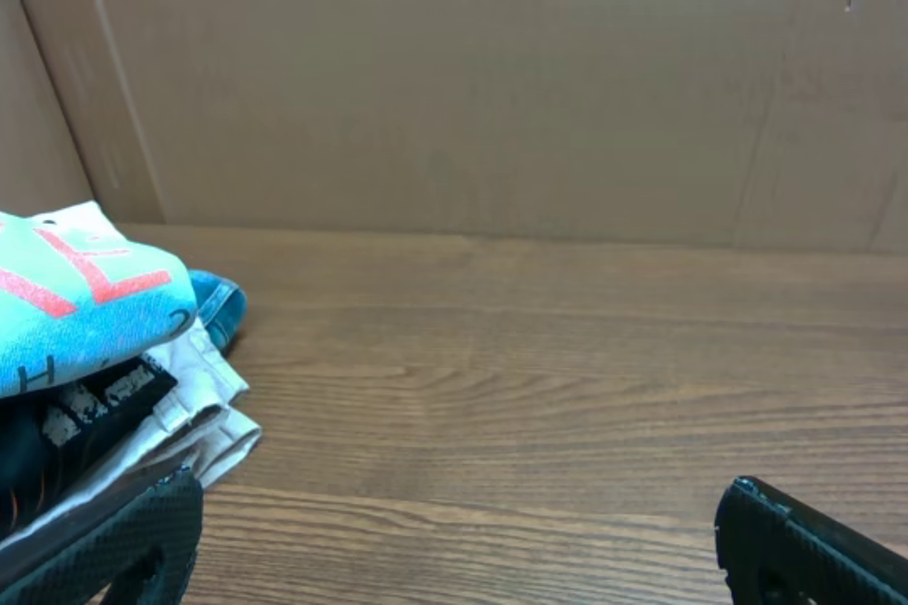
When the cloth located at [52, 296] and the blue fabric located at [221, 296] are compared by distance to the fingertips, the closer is the cloth.
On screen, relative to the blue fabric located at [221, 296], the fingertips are lower.
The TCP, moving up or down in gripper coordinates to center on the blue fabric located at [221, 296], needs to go 100 mm down.
